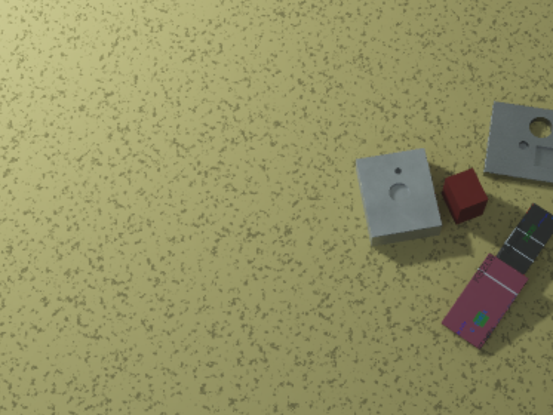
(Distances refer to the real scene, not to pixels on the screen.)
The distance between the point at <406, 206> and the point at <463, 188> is 7.2 centimetres.
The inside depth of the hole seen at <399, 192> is 0.6 centimetres.
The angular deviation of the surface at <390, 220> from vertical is 90°.
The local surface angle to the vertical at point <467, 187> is 90°.
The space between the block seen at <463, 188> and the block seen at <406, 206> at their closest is 1.4 centimetres.
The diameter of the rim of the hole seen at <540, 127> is 3.0 centimetres.
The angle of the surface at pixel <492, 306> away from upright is 78°.
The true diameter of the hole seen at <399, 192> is 2.6 centimetres.
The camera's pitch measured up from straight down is 22°.
